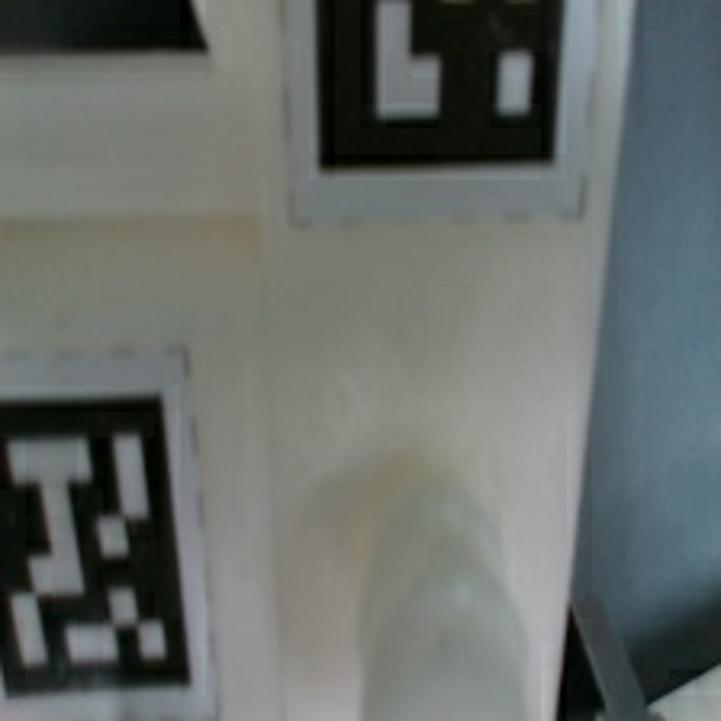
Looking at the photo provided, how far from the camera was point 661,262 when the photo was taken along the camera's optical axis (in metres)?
0.157

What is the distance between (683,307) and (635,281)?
0.017 meters

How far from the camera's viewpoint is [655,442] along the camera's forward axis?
0.172 metres

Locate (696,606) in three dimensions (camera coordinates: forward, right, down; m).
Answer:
(0.189, 0.123, 0.053)

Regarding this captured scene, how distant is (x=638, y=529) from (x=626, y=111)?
85mm

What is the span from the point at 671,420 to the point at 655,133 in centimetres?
5.6

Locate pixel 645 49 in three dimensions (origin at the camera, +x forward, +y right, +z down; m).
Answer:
(0.142, 0.078, -0.048)

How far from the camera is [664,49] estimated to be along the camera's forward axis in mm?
142

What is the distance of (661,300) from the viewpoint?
0.526ft

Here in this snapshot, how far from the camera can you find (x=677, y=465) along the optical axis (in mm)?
175

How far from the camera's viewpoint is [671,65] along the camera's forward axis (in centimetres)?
14.3

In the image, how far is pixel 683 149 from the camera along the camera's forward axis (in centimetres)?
14.9

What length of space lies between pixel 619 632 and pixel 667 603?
1.8cm

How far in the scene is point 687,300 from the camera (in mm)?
161

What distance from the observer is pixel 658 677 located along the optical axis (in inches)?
7.73

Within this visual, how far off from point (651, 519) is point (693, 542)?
0.059ft

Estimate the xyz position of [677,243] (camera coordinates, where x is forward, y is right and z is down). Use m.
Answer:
(0.156, 0.095, -0.019)
